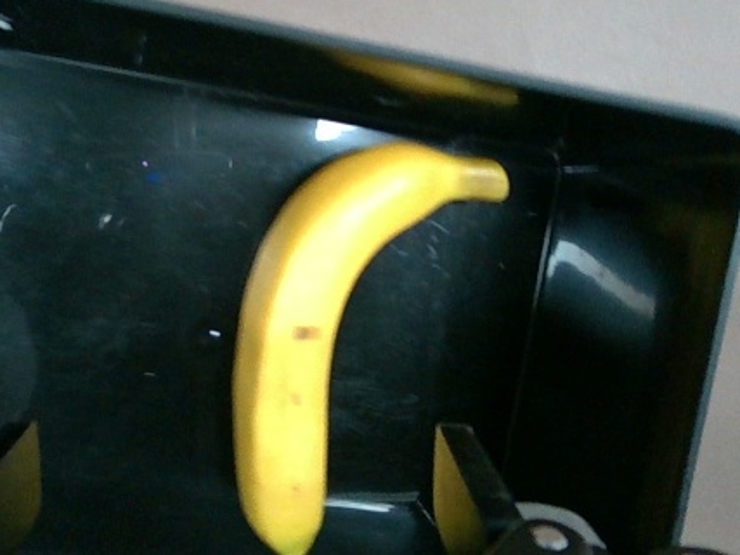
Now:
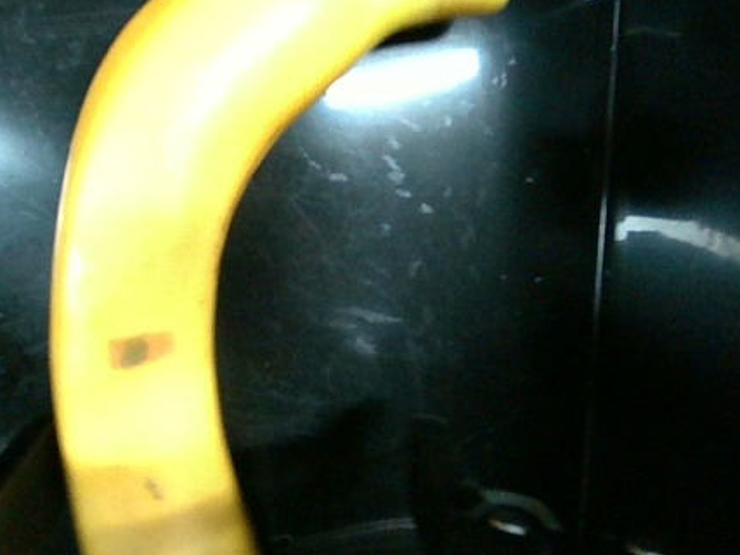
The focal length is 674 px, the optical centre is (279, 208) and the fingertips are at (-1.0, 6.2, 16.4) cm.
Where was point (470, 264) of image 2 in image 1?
[465, 307]
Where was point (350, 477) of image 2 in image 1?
[386, 413]
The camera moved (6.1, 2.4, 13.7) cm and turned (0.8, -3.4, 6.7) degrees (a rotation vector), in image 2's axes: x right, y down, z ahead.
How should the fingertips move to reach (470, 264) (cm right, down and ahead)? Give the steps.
Same point in image 1: (465, 307)
Lens distortion: small
Corrected for the turn = (465, 307) rotated by (-0.8, 3.4, -6.7) degrees = (520, 293)
Disparity in x = 520 - 470 = 50 px
Pixels from centre = 520 - 279 = 241 px
Depth = (focal length * move right - pixels from centre * move ahead) / disparity = (674 * 6.1 - 241 * 13.7) / 50 = (4111.4 - 3301.7) / 50 = 809.7 / 50 = 16.2 cm
Right of the camera = (x - centre x) * depth / focal length = (470 - 279) * 16.2 / 674 = 4.6 cm
Down from the camera = (y - centre y) * depth / focal length = (264 - 208) * 16.2 / 674 = 1.3 cm
From the fingertips = (right, down, depth) - fingertips = (4.6, 1.3, 16.2) - (-1.0, 6.2, 16.4) = (5.6, -4.9, -0.2) cm
Between the fingers? no
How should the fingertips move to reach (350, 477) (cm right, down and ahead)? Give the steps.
Same point in image 1: (386, 413)
Lens distortion: small
Corrected for the turn = (386, 413) rotated by (-0.8, 3.4, -6.7) degrees = (452, 409)
Disparity in x = 452 - 350 = 102 px
Pixels from centre = 452 - 279 = 173 px
Depth = (focal length * move right - pixels from centre * move ahead) / disparity = (674 * 6.1 - 173 * 13.7) / 102 = (4111.4 - 2370.1) / 102 = 1741.3 / 102 = 17.1 cm
Right of the camera = (x - centre x) * depth / focal length = (350 - 279) * 17.1 / 674 = 1.8 cm
Down from the camera = (y - centre y) * depth / focal length = (477 - 208) * 17.1 / 674 = 6.8 cm
From the fingertips = (right, down, depth) - fingertips = (1.8, 6.8, 17.1) - (-1.0, 6.2, 16.4) = (2.8, 0.6, 0.7) cm
Between the fingers? maybe
